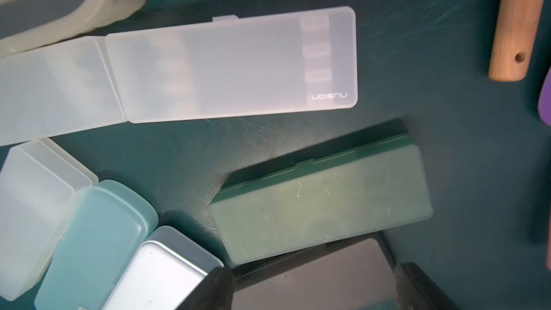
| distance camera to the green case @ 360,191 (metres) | 0.207 |
